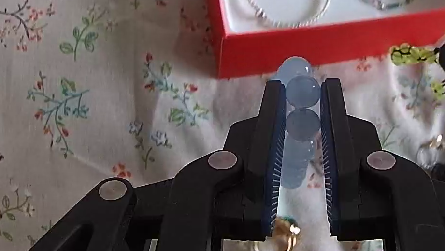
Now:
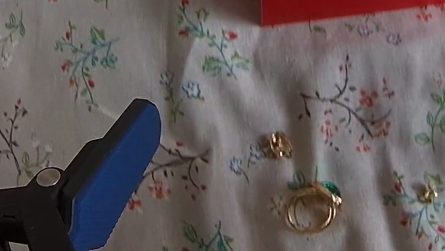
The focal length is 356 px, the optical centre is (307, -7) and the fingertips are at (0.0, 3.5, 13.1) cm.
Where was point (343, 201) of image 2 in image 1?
[300, 232]
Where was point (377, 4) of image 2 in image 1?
[321, 58]
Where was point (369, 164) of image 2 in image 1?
[320, 199]
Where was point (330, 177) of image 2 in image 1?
[287, 211]
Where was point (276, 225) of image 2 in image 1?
out of view
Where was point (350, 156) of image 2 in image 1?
[303, 193]
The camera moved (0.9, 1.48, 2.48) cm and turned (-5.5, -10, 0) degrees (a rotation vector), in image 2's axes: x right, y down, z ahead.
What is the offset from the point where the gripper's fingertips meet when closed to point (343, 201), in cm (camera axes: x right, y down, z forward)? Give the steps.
Match in image 1: (300, 232)
Lens distortion: too large to triangulate
Estimated depth ≈ 16.4 cm
Right of the camera ≈ 1.9 cm
Down from the camera ≈ 11.0 cm
From the fingertips = (right, down, depth) − fingertips = (1.9, 11.0, 16.4) − (0.0, 3.5, 13.1) = (1.9, 7.5, 3.3) cm
Between the fingers? no
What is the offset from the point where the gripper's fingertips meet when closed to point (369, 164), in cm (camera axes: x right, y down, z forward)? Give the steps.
Match in image 1: (320, 199)
Lens distortion: too large to triangulate
Estimated depth ≈ 17.7 cm
Right of the camera ≈ 3.4 cm
Down from the camera ≈ 9.4 cm
From the fingertips = (right, down, depth) − fingertips = (3.4, 9.4, 17.7) − (0.0, 3.5, 13.1) = (3.4, 5.9, 4.6) cm
Between the fingers? no
